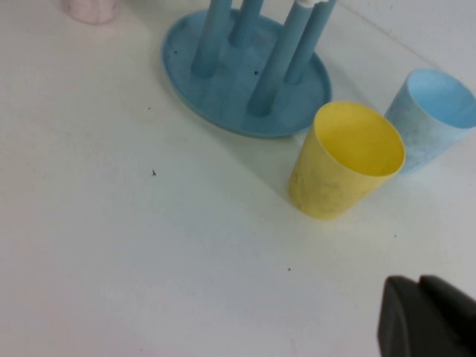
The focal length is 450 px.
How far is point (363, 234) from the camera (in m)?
0.41
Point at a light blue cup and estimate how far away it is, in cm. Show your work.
Pixel: (439, 102)
Opposite edges: (403, 85), (448, 148)
Apparent size = √((448 − 403)² + (148 − 85)²) = 77 px
Real size ≈ 7.2 cm
Depth = focal length × real size ÷ apparent size = 450 × 7.2 ÷ 77 = 42.1 cm
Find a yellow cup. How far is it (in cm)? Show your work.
Pixel: (352, 152)
Opposite edges: (326, 219), (372, 110)
Apparent size = √((372 − 326)² + (219 − 110)²) = 118 px
Real size ≈ 10.1 cm
Depth = focal length × real size ÷ apparent size = 450 × 10.1 ÷ 118 = 38.5 cm
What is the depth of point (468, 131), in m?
0.41
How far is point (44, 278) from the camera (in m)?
0.31
